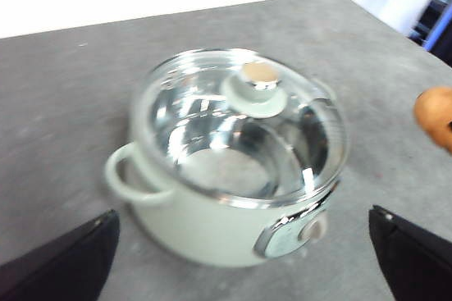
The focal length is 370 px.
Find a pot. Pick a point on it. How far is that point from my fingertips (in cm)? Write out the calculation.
Where the fingertips would meet: at (244, 220), depth: about 13.3 cm
Pot: at (223, 193), depth: about 33.5 cm
Forward = object depth - fingertip depth = 33.5 - 13.3 = 20.2 cm
Right of the fingertips: about -1.9 cm
Down from the fingertips: about 1.7 cm
Straight-line distance = sqrt(forward^2 + right^2 + down^2) = sqrt(20.2^2 + (-1.9)^2 + 1.7^2) = 20.4 cm
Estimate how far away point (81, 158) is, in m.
0.494
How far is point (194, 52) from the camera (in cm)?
46.0
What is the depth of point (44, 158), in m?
0.481
